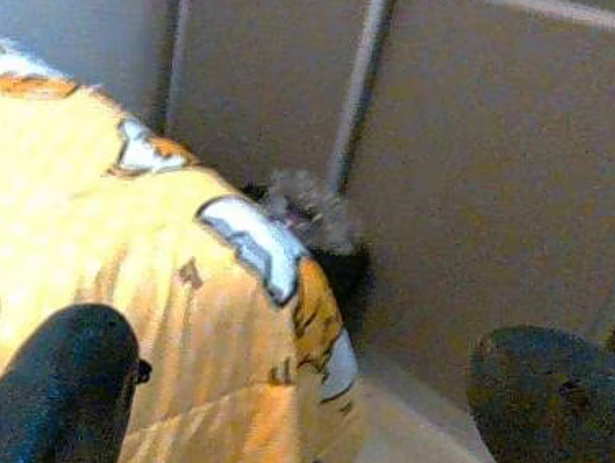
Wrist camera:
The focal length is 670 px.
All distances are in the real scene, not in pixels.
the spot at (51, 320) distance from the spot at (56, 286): 38.9 cm
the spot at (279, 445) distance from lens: 58.7 cm
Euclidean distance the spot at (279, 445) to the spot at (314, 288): 15.4 cm
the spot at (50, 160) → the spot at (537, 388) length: 58.5 cm
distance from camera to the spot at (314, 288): 64.5 cm
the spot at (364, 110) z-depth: 139.7 cm
